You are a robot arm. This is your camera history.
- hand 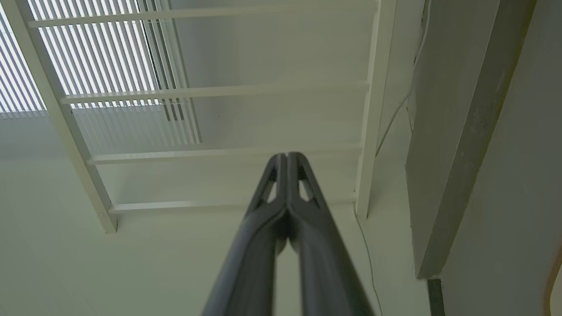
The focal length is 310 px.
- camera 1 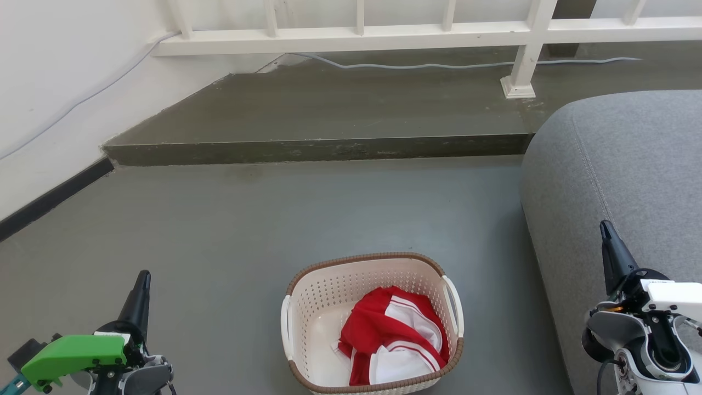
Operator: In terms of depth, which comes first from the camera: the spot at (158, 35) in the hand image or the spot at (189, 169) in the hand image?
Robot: Closer: the spot at (158, 35) in the hand image
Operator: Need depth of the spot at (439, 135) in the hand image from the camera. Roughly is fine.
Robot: 32 in or so.
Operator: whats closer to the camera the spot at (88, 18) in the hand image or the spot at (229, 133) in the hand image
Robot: The closer one is the spot at (88, 18) in the hand image.
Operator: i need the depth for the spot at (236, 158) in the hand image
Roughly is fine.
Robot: Somewhere near 42 in.
